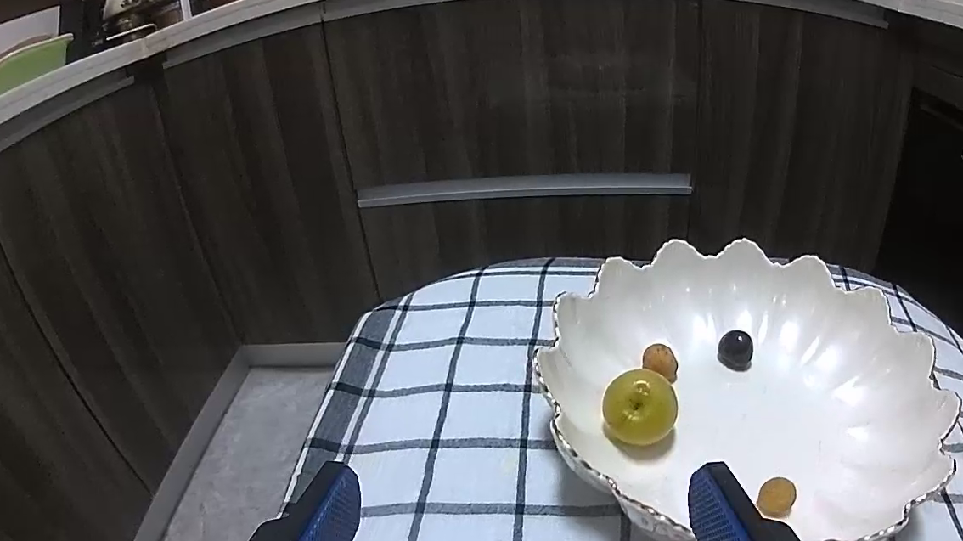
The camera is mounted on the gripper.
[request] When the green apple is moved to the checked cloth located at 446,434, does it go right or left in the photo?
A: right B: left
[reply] B
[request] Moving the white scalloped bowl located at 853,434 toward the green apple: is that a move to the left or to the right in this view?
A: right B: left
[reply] B
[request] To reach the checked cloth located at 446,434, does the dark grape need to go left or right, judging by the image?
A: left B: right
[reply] A
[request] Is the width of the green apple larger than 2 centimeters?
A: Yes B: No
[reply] A
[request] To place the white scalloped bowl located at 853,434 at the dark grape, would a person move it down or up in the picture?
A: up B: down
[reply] A
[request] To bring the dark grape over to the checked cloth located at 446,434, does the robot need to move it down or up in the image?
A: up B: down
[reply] B
